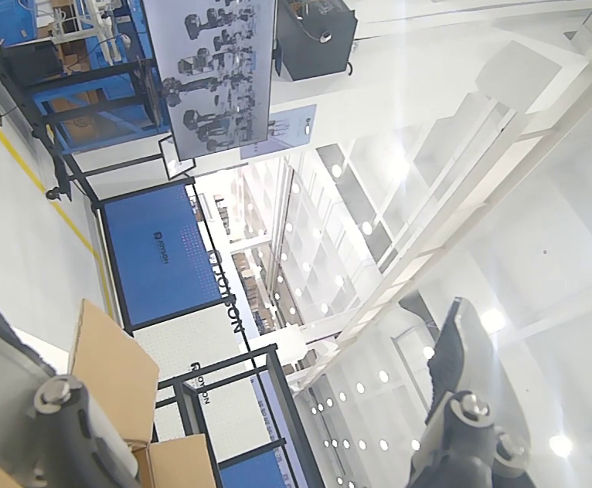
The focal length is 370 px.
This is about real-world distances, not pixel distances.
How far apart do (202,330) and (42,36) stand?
249.3cm

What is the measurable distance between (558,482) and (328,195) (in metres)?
4.501

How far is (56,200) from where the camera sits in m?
2.750

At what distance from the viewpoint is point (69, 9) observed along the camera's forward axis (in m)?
2.575

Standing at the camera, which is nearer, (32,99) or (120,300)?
(32,99)

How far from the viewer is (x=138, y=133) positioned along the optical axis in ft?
10.264

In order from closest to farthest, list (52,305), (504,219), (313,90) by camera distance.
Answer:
(52,305)
(313,90)
(504,219)

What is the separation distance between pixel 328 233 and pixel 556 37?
334.3 cm

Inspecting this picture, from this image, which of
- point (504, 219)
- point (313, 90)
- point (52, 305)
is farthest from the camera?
point (504, 219)

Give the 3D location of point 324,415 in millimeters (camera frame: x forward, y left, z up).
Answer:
(5961, -496, -2861)

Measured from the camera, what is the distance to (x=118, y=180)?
3.695 m

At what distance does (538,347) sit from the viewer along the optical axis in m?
4.425

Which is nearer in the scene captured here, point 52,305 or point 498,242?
point 52,305

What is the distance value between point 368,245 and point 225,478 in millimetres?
3680

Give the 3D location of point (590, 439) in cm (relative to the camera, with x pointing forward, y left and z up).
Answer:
(396.1, -334.1, -218.4)

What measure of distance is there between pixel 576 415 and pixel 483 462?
5477 millimetres

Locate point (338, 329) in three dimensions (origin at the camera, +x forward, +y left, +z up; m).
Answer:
(5.843, -0.683, -1.357)

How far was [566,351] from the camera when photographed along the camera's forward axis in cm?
416.6

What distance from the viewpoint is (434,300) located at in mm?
5451

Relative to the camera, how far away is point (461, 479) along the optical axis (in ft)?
0.214

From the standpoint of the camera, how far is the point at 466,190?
13.896 feet

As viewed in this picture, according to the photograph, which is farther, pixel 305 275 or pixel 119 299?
pixel 305 275

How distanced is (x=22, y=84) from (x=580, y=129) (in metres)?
4.866
